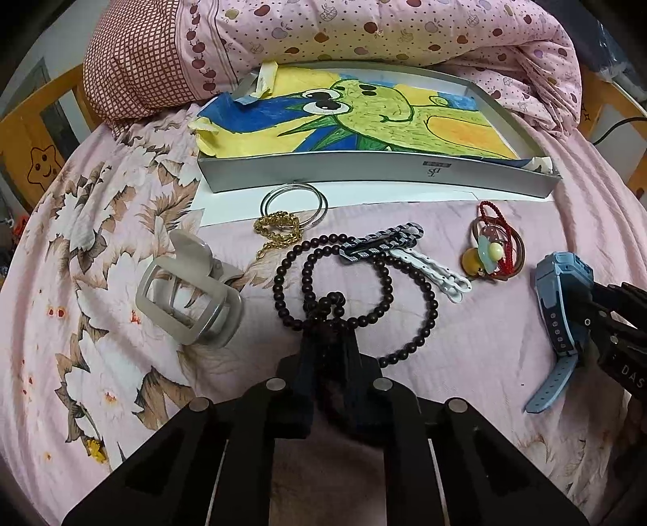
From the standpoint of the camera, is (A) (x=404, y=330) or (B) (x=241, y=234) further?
(B) (x=241, y=234)

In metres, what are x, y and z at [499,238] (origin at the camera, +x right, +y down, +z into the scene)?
(0.131, -0.026, 0.153)

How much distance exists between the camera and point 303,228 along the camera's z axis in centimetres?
16.2

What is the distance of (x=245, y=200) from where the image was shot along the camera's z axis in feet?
0.584

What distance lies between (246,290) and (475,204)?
0.604ft

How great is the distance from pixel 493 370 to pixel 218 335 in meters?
0.156

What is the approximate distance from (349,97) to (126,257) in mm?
303

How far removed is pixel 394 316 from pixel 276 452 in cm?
9.2

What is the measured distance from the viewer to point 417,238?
0.509 feet

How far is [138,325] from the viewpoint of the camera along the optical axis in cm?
12.7

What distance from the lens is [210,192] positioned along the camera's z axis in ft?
0.614

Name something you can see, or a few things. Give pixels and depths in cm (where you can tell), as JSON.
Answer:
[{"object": "gold chain", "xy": [279, 229]}, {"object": "shallow grey box", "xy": [376, 174], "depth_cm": 17.5}, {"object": "dark bead necklace", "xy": [409, 291]}]

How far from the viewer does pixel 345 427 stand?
0.324 feet

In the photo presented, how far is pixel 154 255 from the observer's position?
151 mm

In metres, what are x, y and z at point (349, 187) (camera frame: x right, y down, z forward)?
(0.019, -0.064, 0.180)

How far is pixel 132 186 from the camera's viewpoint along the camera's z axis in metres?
0.195

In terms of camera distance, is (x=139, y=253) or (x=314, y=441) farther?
(x=139, y=253)

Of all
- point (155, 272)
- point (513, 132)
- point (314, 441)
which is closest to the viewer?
point (314, 441)
